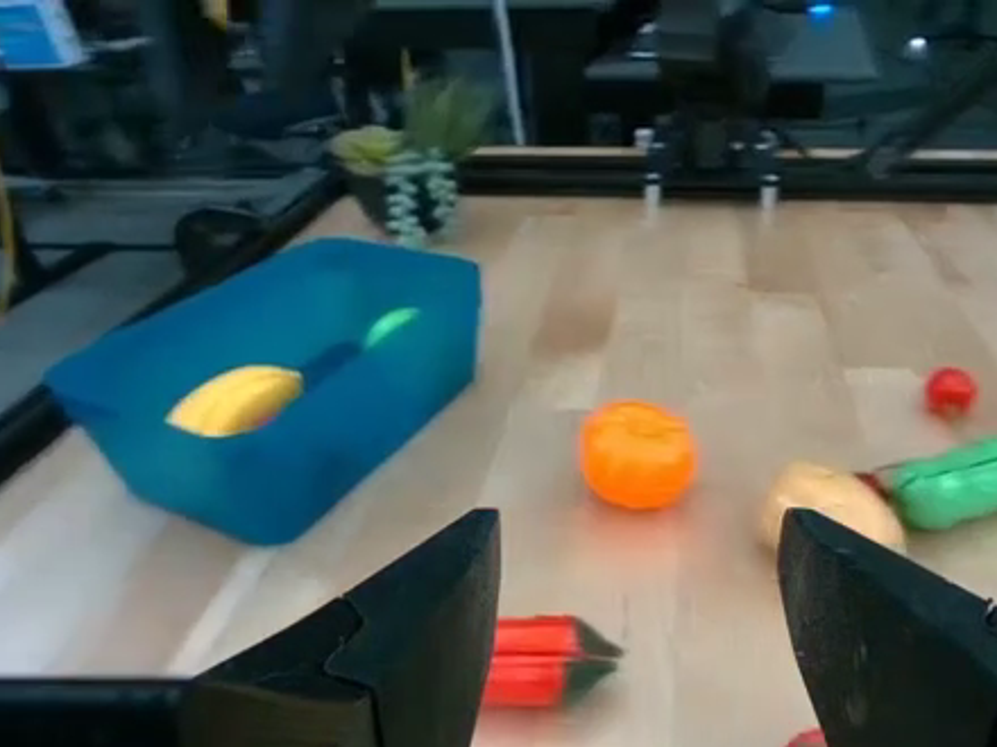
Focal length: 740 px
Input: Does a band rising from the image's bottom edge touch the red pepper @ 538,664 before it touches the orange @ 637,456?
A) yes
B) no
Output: A) yes
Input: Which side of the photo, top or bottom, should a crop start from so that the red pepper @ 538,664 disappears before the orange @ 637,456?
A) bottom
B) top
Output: A) bottom
